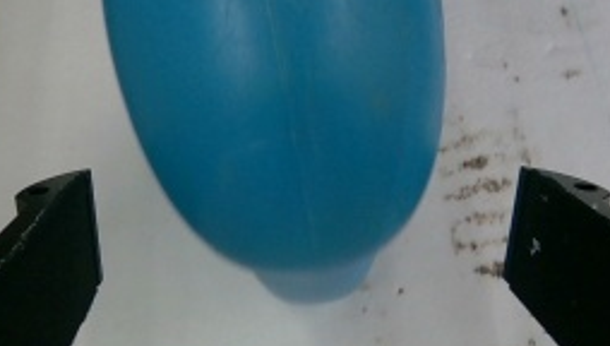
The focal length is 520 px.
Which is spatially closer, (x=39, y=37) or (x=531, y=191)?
(x=531, y=191)

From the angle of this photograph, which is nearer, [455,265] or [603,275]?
[603,275]

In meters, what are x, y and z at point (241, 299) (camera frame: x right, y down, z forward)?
(-0.028, 0.054, 0.222)

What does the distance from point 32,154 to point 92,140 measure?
0.103 feet

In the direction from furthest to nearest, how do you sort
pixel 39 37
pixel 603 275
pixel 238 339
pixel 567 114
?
pixel 39 37 > pixel 567 114 > pixel 238 339 > pixel 603 275

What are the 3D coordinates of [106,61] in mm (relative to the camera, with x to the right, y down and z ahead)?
(-101, -57, 256)

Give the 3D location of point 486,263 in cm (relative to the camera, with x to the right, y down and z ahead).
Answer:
(7.3, 3.7, 22.4)

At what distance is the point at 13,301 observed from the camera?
6.6 cm

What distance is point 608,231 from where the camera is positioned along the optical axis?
7.9 cm

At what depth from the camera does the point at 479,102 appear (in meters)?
0.244

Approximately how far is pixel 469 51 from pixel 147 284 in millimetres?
181

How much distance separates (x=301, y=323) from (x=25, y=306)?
0.526 feet

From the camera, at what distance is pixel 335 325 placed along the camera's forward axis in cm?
21.9

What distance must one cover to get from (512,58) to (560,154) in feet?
0.159

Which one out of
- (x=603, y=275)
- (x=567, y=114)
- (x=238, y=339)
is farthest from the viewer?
(x=567, y=114)

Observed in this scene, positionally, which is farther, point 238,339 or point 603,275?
point 238,339

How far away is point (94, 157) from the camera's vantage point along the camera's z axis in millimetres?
242

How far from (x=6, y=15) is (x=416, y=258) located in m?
0.246

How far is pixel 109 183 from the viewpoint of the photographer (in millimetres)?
238

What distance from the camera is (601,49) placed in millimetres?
249

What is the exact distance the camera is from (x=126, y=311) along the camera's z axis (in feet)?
0.729

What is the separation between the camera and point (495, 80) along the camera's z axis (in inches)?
9.70

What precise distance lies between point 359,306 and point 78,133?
15.5cm
